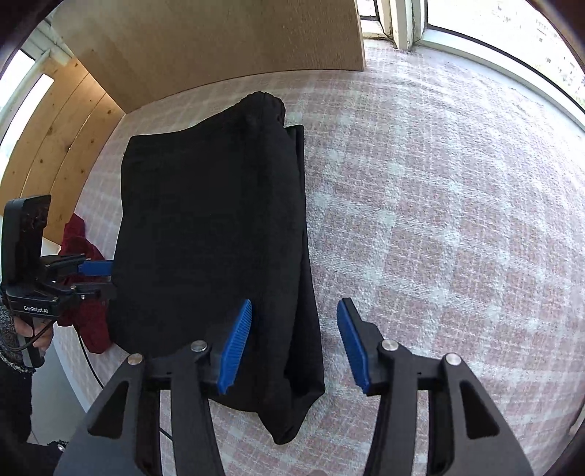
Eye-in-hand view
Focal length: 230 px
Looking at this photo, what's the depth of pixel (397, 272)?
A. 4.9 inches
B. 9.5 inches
A. 4.9 inches

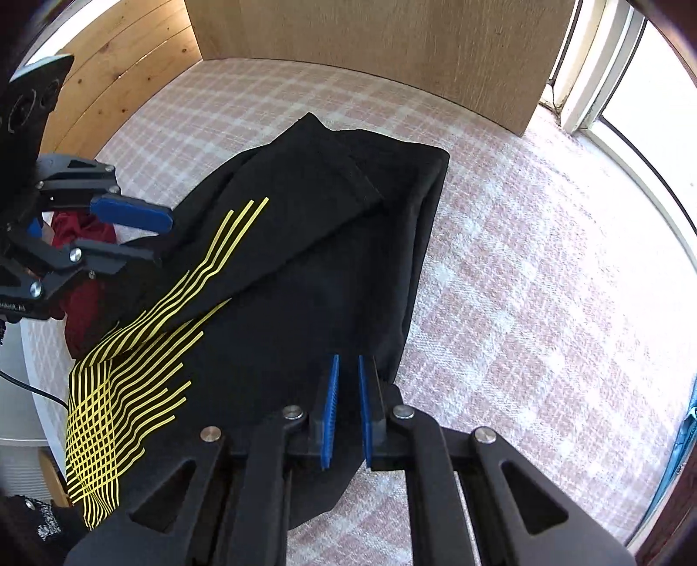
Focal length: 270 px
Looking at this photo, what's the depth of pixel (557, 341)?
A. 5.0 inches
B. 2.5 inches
A. 5.0 inches

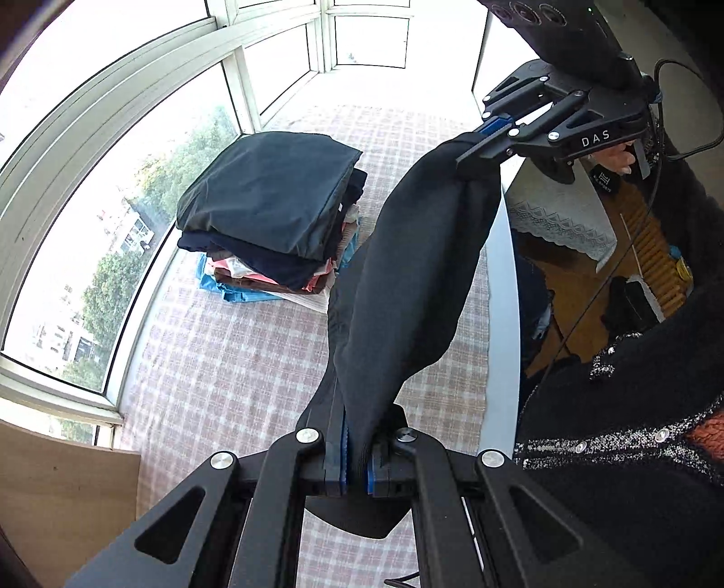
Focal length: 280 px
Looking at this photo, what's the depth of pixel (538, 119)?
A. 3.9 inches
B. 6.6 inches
A. 3.9 inches

